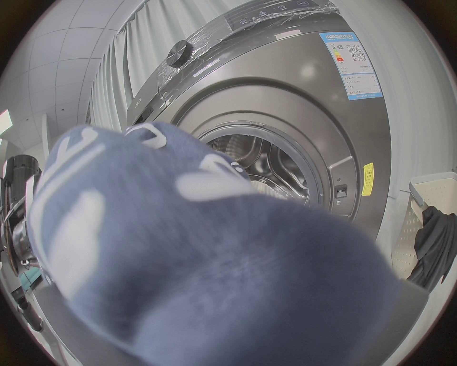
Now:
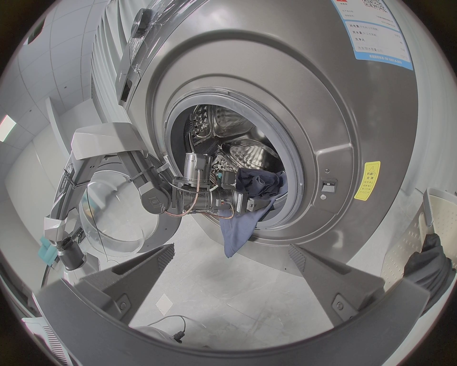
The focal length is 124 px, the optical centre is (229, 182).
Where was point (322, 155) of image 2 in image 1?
[333, 168]
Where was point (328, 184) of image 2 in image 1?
[340, 190]
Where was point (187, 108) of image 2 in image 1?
[217, 137]
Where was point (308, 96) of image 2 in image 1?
[320, 127]
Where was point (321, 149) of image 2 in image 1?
[332, 164]
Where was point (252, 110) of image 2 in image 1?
[280, 139]
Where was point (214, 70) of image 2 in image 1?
[248, 107]
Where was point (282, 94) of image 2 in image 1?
[302, 127]
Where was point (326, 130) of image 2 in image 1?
[334, 149]
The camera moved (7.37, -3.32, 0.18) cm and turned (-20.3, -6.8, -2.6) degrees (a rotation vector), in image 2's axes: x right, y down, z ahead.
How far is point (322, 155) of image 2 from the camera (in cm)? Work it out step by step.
In image 1: (333, 168)
Lens distortion: too large to triangulate
Estimated depth ≈ 11.8 cm
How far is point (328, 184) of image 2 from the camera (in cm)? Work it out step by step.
In image 1: (340, 190)
Lens distortion: too large to triangulate
Estimated depth ≈ 13.2 cm
